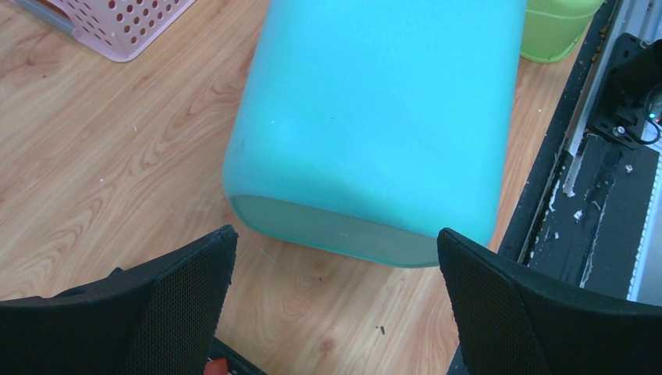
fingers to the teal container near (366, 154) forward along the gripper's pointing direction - 5cm.
